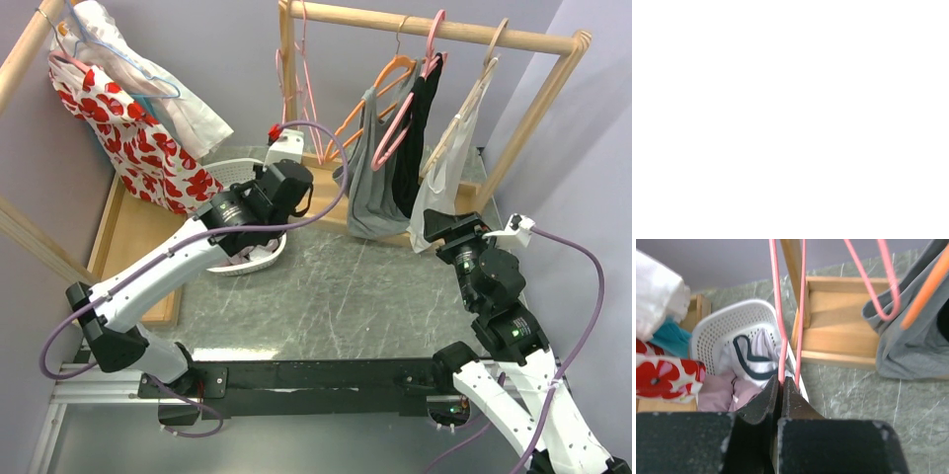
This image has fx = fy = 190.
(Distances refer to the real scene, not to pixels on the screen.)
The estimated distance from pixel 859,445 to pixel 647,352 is 40 cm.
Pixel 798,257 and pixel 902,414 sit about 40 cm from each other.
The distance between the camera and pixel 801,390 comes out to 40 cm.
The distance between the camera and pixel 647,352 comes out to 33 cm.
